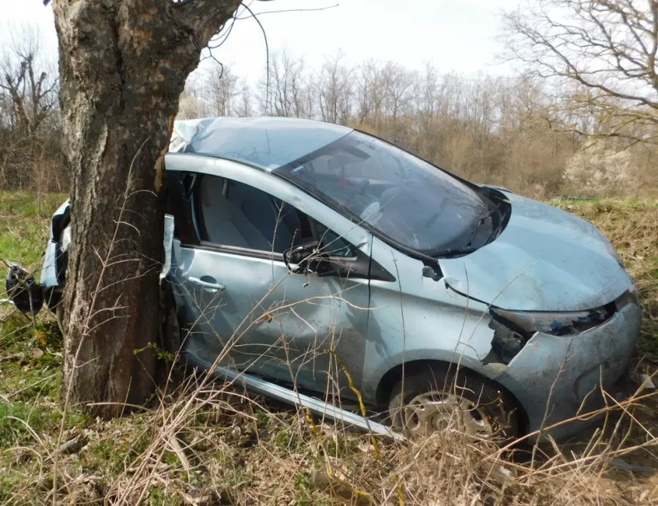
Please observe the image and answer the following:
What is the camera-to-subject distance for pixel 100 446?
252 centimetres

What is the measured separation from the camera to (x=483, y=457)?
2043 mm

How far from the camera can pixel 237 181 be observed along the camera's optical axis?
8.94ft

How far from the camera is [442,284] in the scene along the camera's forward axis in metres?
2.25

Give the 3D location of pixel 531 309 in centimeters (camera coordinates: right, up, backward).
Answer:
(96, -27, -217)

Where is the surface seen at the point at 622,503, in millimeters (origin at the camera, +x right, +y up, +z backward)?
(1235, -1055, -1936)

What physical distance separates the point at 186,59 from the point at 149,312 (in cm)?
148

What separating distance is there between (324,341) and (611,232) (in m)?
4.57

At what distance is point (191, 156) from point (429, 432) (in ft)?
6.94

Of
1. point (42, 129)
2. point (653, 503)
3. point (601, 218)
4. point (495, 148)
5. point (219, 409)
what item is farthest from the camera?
point (495, 148)

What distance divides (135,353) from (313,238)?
4.28 feet

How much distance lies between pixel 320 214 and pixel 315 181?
295 millimetres

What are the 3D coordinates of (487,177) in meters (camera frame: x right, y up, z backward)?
(9.47, 4.51, -27.50)

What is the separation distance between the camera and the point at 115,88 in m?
2.39

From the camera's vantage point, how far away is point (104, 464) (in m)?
2.41

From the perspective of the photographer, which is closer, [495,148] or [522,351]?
[522,351]

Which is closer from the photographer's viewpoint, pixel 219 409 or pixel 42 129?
pixel 219 409

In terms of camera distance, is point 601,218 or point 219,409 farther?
point 601,218

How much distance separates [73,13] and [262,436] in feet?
8.11

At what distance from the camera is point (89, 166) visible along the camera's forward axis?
2.52 m

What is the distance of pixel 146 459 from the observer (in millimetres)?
1928

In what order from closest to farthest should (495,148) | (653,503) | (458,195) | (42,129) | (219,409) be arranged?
1. (653,503)
2. (219,409)
3. (458,195)
4. (42,129)
5. (495,148)

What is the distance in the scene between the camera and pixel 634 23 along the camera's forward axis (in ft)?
37.7
